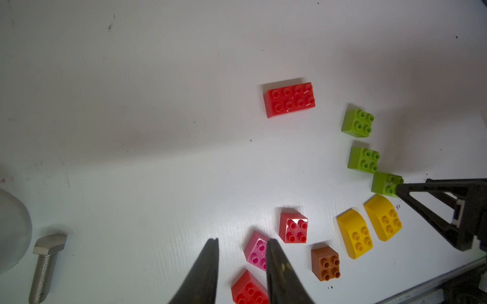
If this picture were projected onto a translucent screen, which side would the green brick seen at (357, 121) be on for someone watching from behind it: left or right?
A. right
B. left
B. left

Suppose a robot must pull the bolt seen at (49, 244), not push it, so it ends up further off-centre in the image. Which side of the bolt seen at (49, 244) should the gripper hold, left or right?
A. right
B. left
B. left

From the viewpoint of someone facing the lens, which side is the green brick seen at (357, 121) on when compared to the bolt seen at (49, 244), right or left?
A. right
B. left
B. left

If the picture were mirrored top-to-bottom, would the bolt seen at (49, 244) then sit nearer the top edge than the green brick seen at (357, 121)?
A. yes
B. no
A. yes

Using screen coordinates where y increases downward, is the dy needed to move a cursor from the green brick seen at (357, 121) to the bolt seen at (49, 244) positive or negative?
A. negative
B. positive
B. positive

